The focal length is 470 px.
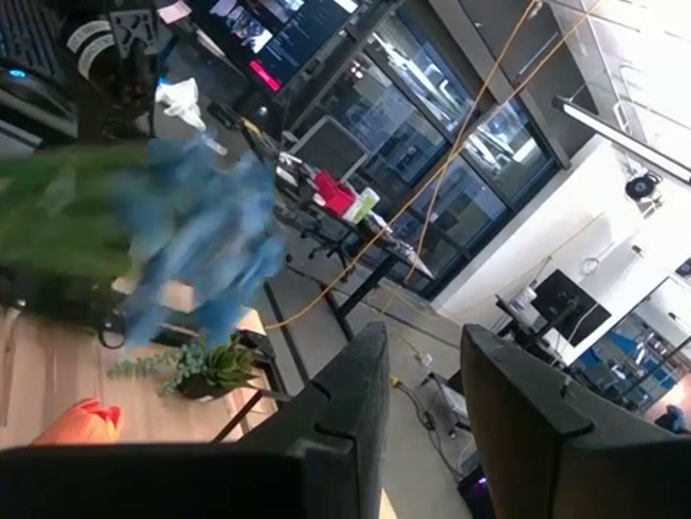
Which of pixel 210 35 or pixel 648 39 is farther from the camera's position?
pixel 648 39

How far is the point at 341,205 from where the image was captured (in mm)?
2785

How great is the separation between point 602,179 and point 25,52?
4.762 meters

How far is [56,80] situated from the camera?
3.333 feet

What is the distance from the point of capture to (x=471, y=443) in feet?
11.434

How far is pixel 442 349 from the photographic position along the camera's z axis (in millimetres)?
4684

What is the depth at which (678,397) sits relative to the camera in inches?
146.01

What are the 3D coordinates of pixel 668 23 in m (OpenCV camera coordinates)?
(2.230, -1.630, 2.982)

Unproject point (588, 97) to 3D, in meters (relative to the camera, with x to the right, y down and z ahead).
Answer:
(2.422, -1.620, 4.411)

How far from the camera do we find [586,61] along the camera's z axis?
407.0 cm

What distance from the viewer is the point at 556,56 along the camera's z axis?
13.584 ft

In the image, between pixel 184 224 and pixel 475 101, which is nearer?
pixel 184 224

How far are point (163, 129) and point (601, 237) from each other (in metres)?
4.436

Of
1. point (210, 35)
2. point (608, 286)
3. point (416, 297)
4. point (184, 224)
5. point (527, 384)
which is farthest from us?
point (416, 297)

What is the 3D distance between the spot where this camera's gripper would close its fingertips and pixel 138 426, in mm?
617

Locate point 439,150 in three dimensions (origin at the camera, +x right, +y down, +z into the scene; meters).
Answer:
(0.883, -1.011, 4.259)

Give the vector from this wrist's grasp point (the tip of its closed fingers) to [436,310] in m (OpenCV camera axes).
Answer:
(1.004, 0.549, 4.993)

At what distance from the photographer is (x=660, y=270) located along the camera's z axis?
419.4 cm

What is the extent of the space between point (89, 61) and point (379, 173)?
12.756 feet

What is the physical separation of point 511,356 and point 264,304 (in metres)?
2.993

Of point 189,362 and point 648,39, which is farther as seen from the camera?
point 648,39

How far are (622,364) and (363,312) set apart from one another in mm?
2443

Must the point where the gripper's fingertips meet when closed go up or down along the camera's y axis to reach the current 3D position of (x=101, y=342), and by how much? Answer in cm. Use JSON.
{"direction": "down", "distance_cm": 9.8}

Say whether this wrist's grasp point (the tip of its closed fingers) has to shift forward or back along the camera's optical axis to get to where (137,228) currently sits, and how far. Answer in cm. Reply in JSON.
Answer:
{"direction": "forward", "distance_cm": 12.2}

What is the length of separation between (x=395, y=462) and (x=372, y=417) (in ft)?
9.404

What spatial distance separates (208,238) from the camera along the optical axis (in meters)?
0.238

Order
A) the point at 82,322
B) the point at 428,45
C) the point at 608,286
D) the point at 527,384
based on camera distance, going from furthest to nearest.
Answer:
the point at 608,286 > the point at 428,45 > the point at 82,322 > the point at 527,384
